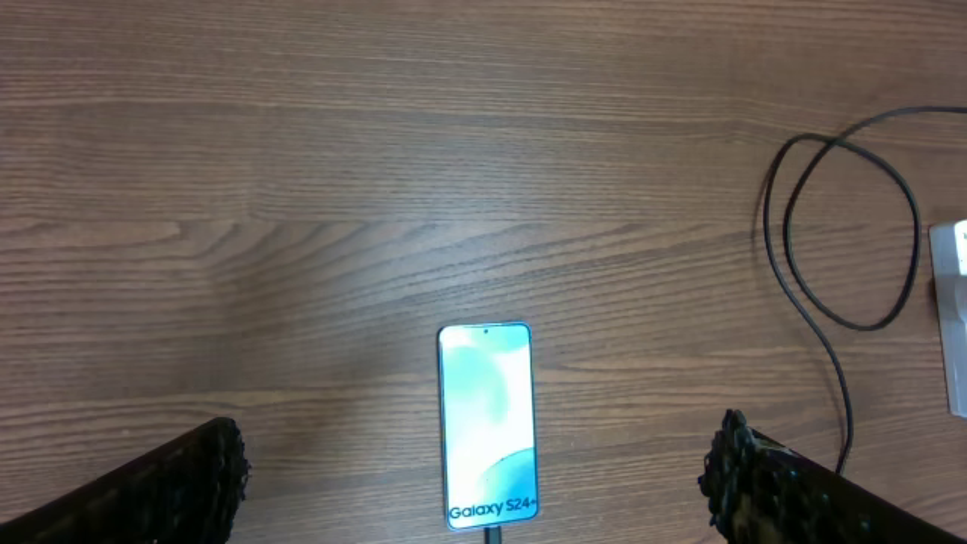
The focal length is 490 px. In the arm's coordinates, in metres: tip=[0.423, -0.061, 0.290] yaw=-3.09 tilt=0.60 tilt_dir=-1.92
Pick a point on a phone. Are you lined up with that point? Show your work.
Phone: at (485, 349)
Going straight down, the gripper lands at: (384, 348)
Error right in the image ≈ 0.079 m
Error up in the image ≈ 0.000 m
Image right, in the arm's axes = (cos(yaw), sin(yaw)) = (cos(-3.09), sin(-3.09)) = (-0.999, -0.052)
Image up, in the arm's axes = (-sin(yaw), cos(yaw)) = (0.052, -0.999)
Move = error right * image right + error up * image up = 0.079 * (-0.999, -0.052) + 0.000 * (0.052, -0.999) = (-0.079, -0.004) m
Target = tip + move = (0.423, -0.061) + (-0.079, -0.004) = (0.344, -0.065) m
Distance to move = sqrt((-0.079)^2 + (-0.004)^2) = 0.079 m
Lined up (within 0.02 m)? 0.079 >= 0.02, so no
